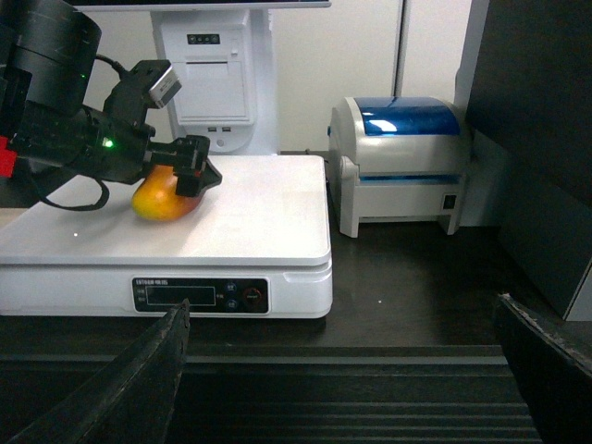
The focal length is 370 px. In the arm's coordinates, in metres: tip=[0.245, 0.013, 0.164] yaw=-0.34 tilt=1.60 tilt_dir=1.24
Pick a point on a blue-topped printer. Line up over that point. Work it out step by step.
Blue-topped printer: at (400, 150)
Going straight down, the gripper lands: below the picture
Error right in the picture ≈ 0.106 m
Error up in the picture ≈ 0.390 m
Picture right, in the arm's axes = (cos(yaw), sin(yaw)) = (cos(-0.34), sin(-0.34)) = (0.943, -0.333)
Picture up, in the arm's axes = (-sin(yaw), cos(yaw)) = (0.333, 0.943)
Move = error right · picture right + error up · picture up = 0.106 · (0.943, -0.333) + 0.390 · (0.333, 0.943) = (0.230, 0.332) m
Goal = tip + move = (0.245, 0.013) + (0.230, 0.332) = (0.475, 0.345) m
Distance to move = √(0.230² + 0.332²) = 0.404 m
Lined up before the move (within 0.02 m)? 0.404 ≥ 0.02, so no
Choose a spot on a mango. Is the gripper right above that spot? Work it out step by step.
Mango: at (154, 201)
Going straight down, the gripper lands: below the picture
Error right in the picture ≈ -0.163 m
Error up in the picture ≈ 0.260 m
Picture right, in the arm's axes = (cos(yaw), sin(yaw)) = (cos(-0.34), sin(-0.34)) = (0.943, -0.333)
Picture up, in the arm's axes = (-sin(yaw), cos(yaw)) = (0.333, 0.943)
Move = error right · picture right + error up · picture up = -0.163 · (0.943, -0.333) + 0.260 · (0.333, 0.943) = (-0.067, 0.299) m
Goal = tip + move = (0.245, 0.013) + (-0.067, 0.299) = (0.178, 0.312) m
Distance to move = √((-0.067)² + 0.299²) = 0.306 m
Lined up (within 0.02 m)? 0.306 ≥ 0.02, so no
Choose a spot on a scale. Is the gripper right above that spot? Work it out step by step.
Scale: at (188, 259)
Going straight down, the gripper lands: below the picture
Error right in the picture ≈ -0.121 m
Error up in the picture ≈ 0.212 m
Picture right, in the arm's axes = (cos(yaw), sin(yaw)) = (cos(-0.34), sin(-0.34)) = (0.943, -0.333)
Picture up, in the arm's axes = (-sin(yaw), cos(yaw)) = (0.333, 0.943)
Move = error right · picture right + error up · picture up = -0.121 · (0.943, -0.333) + 0.212 · (0.333, 0.943) = (-0.044, 0.240) m
Goal = tip + move = (0.245, 0.013) + (-0.044, 0.240) = (0.201, 0.253) m
Distance to move = √((-0.044)² + 0.240²) = 0.244 m
Lined up (within 0.02 m)? 0.244 ≥ 0.02, so no
